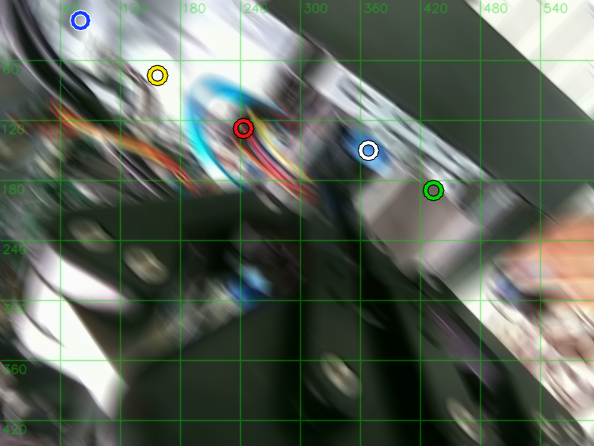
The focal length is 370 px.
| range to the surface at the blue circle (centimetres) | 21 |
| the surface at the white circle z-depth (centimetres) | 15 |
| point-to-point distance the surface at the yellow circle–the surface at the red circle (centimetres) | 17 |
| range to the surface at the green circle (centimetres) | 22 |
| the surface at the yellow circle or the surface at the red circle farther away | surface at the yellow circle |
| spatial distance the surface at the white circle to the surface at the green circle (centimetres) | 8 |
